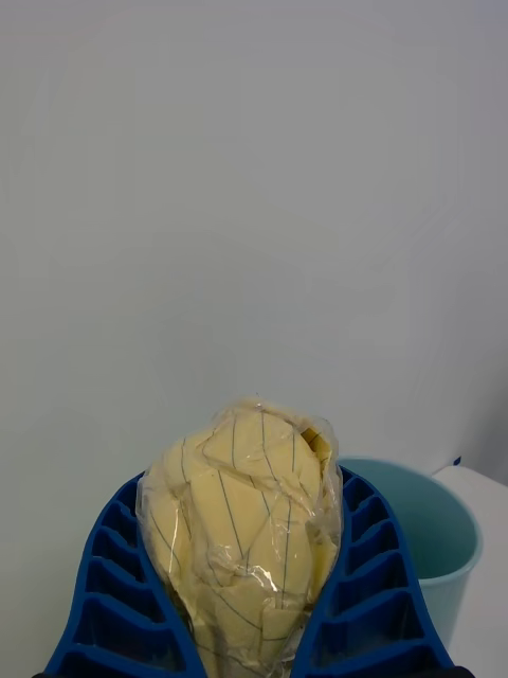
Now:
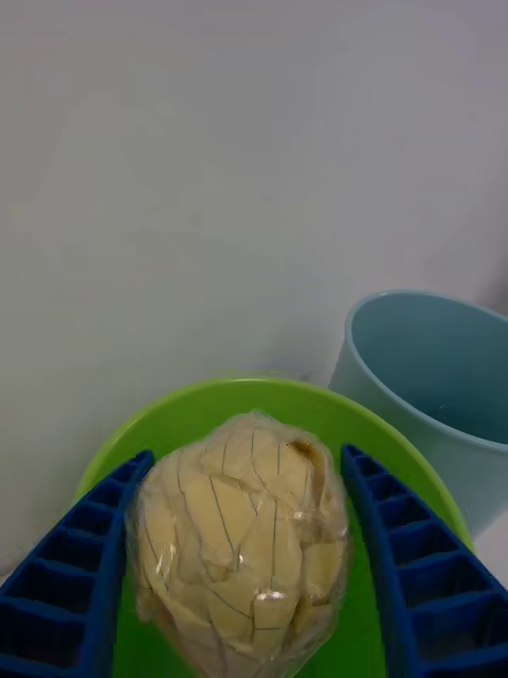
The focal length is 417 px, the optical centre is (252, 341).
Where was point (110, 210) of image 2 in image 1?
[118, 421]
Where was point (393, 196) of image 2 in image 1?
[337, 379]
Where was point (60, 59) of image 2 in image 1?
[92, 346]
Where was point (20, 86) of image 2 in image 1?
[69, 363]
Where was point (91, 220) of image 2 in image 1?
[106, 429]
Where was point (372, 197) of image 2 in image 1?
[318, 383]
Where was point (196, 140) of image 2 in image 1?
[175, 371]
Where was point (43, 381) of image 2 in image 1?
[66, 548]
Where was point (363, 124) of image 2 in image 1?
[298, 339]
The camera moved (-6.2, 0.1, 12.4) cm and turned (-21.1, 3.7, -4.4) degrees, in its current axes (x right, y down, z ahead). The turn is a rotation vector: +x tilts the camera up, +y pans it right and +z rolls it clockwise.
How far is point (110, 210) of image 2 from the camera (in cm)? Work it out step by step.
In image 1: (118, 421)
Lens distortion: small
Without the rotation = (118, 421) rotated by (21.1, -3.7, 4.4) degrees = (87, 254)
Disparity in y = 254 - 210 = 44 px
Pixels from centre = 254 - 341 = -87 px
Depth = (focal length * move down - pixels from centre * move ahead) / disparity = (417 * 0.1 - (-87) * 12.4) / 44 = (41.7 - (-1078.8)) / 44 = 1120.5 / 44 = 25.5 cm
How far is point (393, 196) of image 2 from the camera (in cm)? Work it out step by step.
In image 1: (337, 379)
Lens distortion: small
Without the rotation = (337, 379) rotated by (21.1, -3.7, 4.4) degrees = (314, 228)
Disparity in x = 314 - 393 = -79 px
Pixels from centre = 314 - 252 = 62 px
Depth = (focal length * move right - pixels from centre * move ahead) / disparity = (417 * (-6.2) - 62 * 12.4) / (-79) = (-2585.4 - 768.8) / (-79) = -3354.2 / (-79) = 42.5 cm
